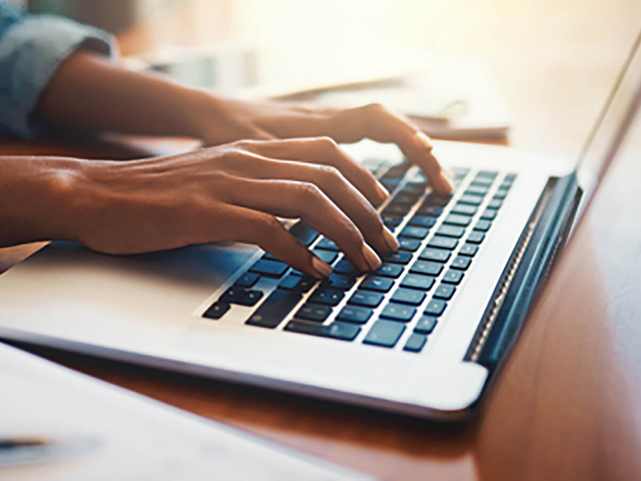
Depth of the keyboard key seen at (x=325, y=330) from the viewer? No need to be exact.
around 51 cm
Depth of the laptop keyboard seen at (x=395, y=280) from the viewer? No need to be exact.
around 56 cm
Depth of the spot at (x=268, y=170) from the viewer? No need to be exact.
around 61 cm
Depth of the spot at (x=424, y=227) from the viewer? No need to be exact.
around 64 cm
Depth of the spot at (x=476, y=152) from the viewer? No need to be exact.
around 80 cm
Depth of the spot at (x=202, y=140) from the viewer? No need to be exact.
around 83 cm
